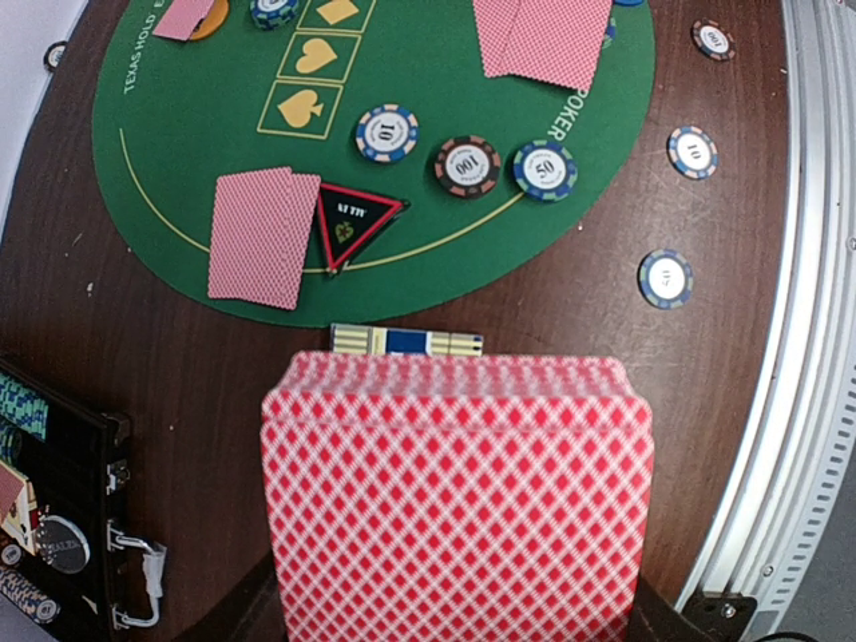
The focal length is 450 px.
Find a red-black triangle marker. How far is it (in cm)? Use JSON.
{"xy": [353, 221], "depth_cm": 26.9}
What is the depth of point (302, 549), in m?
0.069
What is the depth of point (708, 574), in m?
0.273
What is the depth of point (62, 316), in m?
0.303
